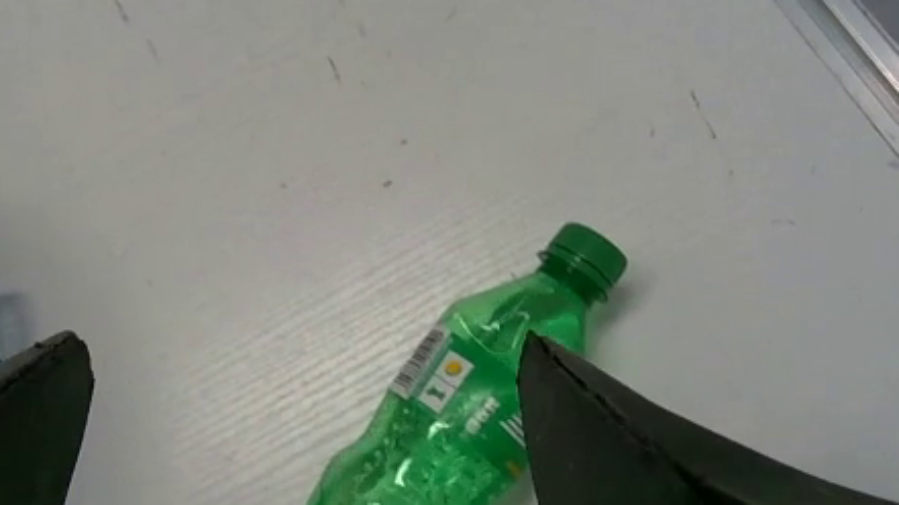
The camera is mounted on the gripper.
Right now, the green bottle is 15.3 cm from the gripper tips.
